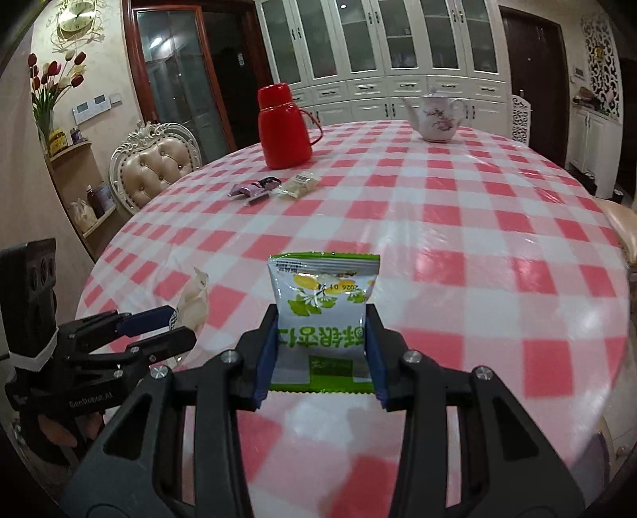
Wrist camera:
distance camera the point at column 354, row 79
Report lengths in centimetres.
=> Approximately 190.2 cm
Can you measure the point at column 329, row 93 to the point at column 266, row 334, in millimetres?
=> Approximately 2533 mm
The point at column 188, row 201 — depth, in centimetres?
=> Approximately 59.2 cm
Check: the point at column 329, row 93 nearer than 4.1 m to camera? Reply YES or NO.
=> YES
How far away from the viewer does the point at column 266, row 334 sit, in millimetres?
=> Approximately 89 mm
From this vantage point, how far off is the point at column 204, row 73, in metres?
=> Approximately 1.561 m
